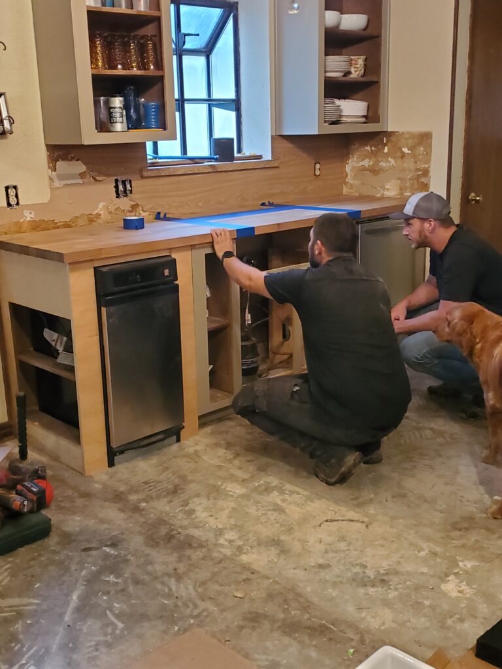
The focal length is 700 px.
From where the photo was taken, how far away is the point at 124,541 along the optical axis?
7.93 feet

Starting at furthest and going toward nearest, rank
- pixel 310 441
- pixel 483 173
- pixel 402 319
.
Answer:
pixel 483 173, pixel 402 319, pixel 310 441

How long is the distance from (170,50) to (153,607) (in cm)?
246

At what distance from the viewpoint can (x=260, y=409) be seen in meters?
2.91

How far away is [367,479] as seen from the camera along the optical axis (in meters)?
2.83

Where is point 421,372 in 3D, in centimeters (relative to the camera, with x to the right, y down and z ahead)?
(87, 19, 359)

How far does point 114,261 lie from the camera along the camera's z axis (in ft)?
9.26

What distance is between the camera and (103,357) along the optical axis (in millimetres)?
2848

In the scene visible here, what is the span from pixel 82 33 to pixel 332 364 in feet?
5.66

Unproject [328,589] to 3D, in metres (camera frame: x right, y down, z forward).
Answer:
(0.24, 0.78, 2.14)

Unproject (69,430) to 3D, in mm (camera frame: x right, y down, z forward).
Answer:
(-798, 424, 3096)

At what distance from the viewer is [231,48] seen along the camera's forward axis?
4.16 metres

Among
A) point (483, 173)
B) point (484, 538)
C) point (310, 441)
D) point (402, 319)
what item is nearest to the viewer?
point (484, 538)

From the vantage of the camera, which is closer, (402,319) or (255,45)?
(402,319)

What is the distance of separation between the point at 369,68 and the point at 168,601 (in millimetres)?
3459

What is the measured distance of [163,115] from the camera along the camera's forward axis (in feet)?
11.0

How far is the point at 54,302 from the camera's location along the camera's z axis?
282cm

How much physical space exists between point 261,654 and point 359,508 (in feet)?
2.78

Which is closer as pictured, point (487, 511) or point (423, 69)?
point (487, 511)

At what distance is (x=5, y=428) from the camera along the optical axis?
10.8 ft

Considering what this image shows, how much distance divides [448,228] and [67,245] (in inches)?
66.1

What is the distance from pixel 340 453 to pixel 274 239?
1.66m

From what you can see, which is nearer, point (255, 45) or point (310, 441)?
point (310, 441)
